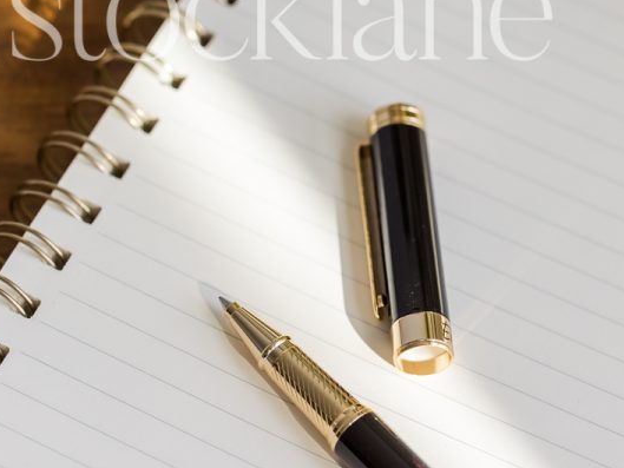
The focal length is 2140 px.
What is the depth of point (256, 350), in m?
0.438
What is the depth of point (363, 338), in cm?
44.6
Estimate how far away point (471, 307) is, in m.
0.454
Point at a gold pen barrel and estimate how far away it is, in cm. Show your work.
Position in the image: (297, 376)
Edge pixels: (227, 304), (348, 427)
Size in the image = sqrt((348 - 227)**2 + (427 - 304)**2) = 173 px
True size ~ 3.5 cm
Depth = focal length * true size / size in the image = 2140 * 3.5 / 173 = 43.3 cm
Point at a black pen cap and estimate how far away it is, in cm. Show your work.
Position in the image: (405, 238)
Edge pixels: (388, 106), (424, 375)
Size in the image = sqrt((424 - 388)**2 + (375 - 106)**2) = 271 px
True size ~ 5.8 cm
Depth = focal length * true size / size in the image = 2140 * 5.8 / 271 = 45.8 cm
